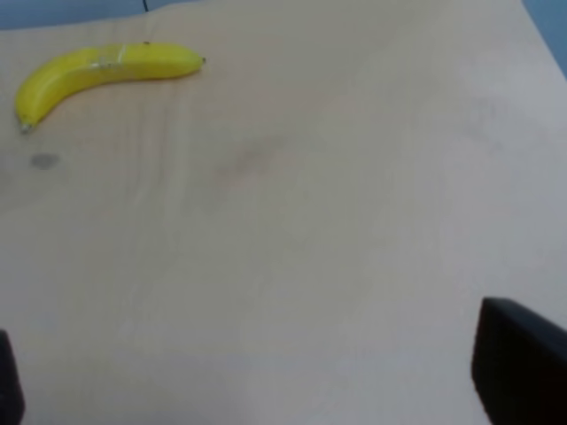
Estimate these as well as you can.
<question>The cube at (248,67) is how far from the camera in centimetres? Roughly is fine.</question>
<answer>I can't spot any cube.</answer>
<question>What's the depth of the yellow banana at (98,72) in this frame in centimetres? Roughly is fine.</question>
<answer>55 centimeters from the camera.</answer>
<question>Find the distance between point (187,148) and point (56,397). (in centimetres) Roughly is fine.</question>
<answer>Roughly 24 centimeters in a straight line.</answer>
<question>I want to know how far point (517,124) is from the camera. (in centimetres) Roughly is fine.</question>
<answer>51 centimeters.</answer>
